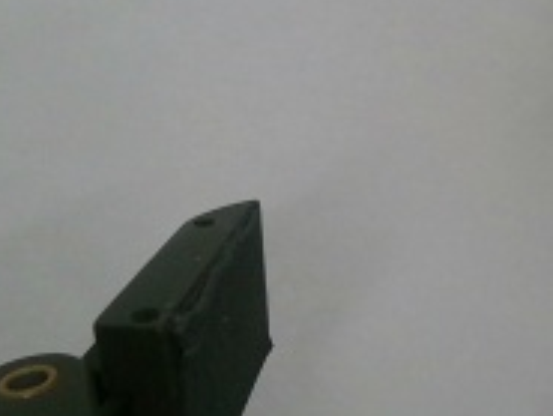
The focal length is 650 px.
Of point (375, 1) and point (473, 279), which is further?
point (375, 1)

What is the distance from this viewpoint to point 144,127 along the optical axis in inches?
7.10

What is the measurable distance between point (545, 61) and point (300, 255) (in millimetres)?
137

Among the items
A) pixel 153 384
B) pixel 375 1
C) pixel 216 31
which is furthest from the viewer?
pixel 375 1

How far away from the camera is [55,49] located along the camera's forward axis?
185 mm

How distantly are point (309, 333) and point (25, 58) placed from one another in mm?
101

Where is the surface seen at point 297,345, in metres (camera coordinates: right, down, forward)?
(0.006, 0.034, 0.161)

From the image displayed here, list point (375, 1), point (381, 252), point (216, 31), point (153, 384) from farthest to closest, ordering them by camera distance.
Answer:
1. point (375, 1)
2. point (216, 31)
3. point (381, 252)
4. point (153, 384)

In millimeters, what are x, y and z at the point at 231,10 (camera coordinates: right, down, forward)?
(-12, -60, 208)

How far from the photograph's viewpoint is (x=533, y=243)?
0.640 feet

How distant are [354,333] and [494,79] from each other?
11.5 cm

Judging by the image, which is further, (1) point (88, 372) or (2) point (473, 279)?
(2) point (473, 279)

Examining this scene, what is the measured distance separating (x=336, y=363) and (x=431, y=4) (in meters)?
0.14

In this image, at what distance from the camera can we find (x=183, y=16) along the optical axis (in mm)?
202

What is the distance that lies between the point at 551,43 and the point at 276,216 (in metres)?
0.14

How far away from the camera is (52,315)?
0.15 m

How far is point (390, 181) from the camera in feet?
0.63

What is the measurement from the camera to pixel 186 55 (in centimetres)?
19.5

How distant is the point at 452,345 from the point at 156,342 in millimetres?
120

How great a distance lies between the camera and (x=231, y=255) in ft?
0.29

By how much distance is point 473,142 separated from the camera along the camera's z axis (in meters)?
0.21

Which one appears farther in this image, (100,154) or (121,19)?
(121,19)

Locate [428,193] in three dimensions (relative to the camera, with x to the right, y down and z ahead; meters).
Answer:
(0.047, -0.005, 0.194)
